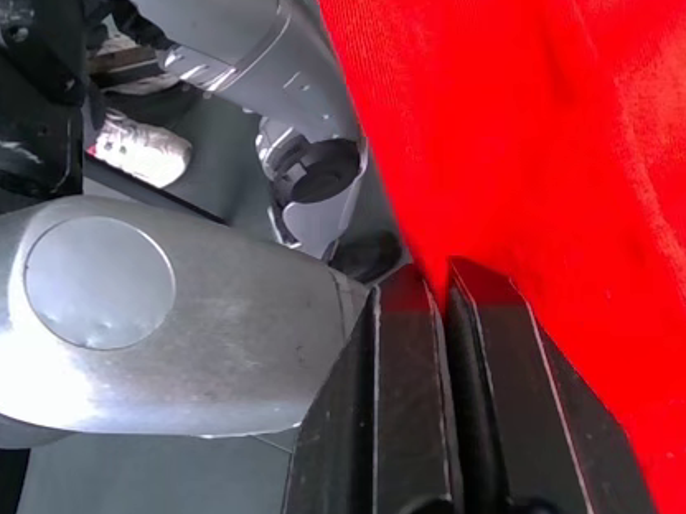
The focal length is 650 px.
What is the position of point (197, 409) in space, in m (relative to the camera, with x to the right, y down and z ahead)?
(-0.053, 0.056, 0.247)

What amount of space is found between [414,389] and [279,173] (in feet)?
1.894

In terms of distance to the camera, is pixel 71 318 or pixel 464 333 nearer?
pixel 464 333

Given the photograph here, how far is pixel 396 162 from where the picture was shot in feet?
0.327

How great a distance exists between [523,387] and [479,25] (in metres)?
0.065

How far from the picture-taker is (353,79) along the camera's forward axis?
10.0 centimetres

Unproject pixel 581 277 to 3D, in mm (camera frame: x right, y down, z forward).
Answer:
(37, 3, 98)

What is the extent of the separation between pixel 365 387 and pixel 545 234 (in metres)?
0.046

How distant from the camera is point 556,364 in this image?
72 mm

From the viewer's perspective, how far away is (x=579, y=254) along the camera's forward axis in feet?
0.325

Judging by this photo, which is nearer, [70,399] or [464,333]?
[464,333]

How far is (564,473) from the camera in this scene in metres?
0.060

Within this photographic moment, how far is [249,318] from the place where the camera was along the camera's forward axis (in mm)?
252

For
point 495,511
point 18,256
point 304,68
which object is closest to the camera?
point 495,511

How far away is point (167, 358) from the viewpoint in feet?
0.787

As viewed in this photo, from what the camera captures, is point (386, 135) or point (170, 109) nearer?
point (386, 135)

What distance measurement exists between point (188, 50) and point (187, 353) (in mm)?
253

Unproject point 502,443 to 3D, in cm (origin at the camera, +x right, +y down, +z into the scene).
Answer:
(1.5, 1.8, 6.1)

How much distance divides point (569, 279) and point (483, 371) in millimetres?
37

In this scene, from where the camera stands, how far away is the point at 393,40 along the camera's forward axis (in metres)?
0.101

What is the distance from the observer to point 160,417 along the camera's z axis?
0.241 m

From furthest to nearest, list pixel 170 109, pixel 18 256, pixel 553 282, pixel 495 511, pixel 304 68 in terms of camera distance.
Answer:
pixel 170 109 → pixel 304 68 → pixel 18 256 → pixel 553 282 → pixel 495 511

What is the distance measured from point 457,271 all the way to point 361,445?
32 millimetres
